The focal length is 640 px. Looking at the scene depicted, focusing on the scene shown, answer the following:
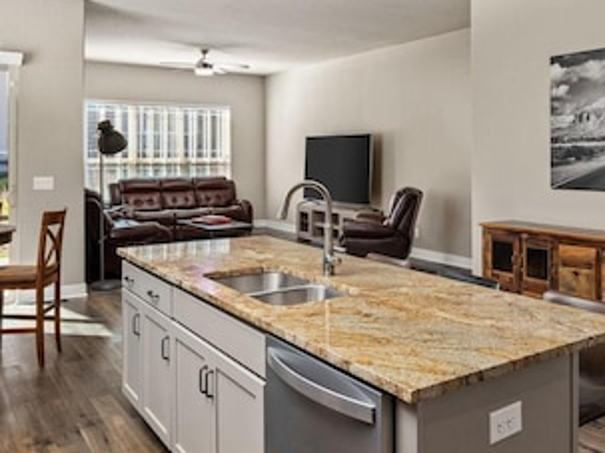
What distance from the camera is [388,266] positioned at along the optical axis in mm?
2867

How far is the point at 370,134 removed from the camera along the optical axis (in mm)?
8703

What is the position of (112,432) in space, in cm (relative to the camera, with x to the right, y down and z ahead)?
(-90, 98, 326)

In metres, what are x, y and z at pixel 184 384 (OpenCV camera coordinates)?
(-0.45, 0.62, 2.63)

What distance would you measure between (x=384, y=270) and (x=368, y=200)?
5899 millimetres

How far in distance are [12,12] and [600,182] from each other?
5022mm

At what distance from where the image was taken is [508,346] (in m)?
1.63

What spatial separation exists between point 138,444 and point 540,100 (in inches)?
129

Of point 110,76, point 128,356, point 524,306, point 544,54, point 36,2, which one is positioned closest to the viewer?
point 524,306

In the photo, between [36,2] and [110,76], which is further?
[110,76]

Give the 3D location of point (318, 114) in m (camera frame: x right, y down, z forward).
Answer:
(0.27, -1.75, 9.83)

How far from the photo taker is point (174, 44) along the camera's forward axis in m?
8.26

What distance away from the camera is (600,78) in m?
3.82

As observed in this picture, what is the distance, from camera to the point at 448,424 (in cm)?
145

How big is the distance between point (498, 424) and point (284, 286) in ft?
4.58

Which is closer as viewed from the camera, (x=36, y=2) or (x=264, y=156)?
(x=36, y=2)

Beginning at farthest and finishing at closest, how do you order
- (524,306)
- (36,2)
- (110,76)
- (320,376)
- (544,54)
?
1. (110,76)
2. (36,2)
3. (544,54)
4. (524,306)
5. (320,376)

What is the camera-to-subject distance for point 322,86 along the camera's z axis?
31.9 ft

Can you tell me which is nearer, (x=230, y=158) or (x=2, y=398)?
(x=2, y=398)

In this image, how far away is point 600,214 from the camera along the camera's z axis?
3923 mm

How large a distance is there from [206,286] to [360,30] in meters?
5.52

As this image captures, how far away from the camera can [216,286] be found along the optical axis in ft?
7.93

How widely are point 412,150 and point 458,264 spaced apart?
63.6 inches
